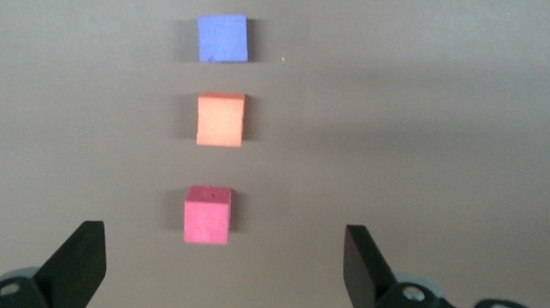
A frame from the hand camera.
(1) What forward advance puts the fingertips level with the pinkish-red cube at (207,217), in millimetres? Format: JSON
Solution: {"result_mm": 377}
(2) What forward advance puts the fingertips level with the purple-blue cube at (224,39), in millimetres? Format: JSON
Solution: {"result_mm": 367}
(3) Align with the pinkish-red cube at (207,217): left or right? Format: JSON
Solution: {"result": "left"}
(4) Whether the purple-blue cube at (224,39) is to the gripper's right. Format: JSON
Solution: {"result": false}
